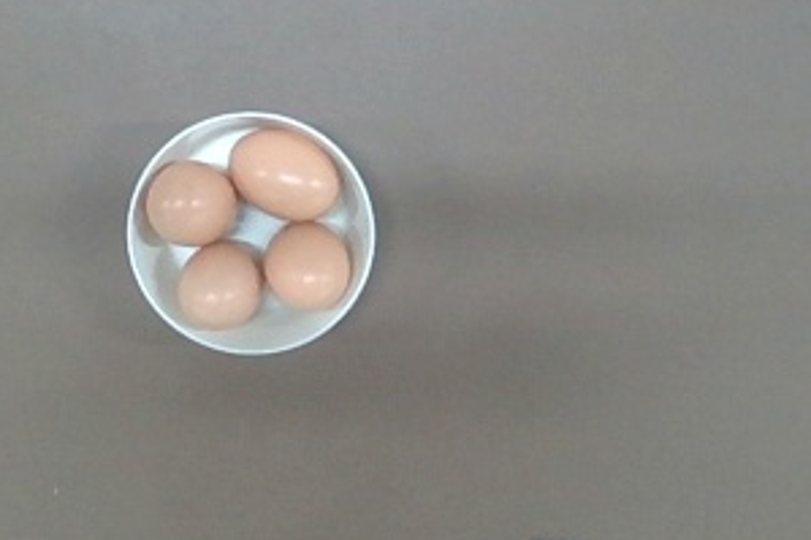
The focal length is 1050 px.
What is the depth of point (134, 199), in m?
0.51
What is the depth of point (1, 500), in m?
0.58
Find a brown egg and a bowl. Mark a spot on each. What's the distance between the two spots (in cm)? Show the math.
Brown egg: pixel (283, 172), depth ≈ 50.4 cm
Bowl: pixel (278, 326), depth ≈ 52.0 cm
Offset in the image plane ≈ 7.6 cm
Depth offset = 52.0 - 50.4 = 1.6 cm
Straight-line distance = √(offset in the image plane² + depth offset²) = √(7.6² + 1.6²) = 7.8 cm
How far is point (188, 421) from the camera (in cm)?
57.1
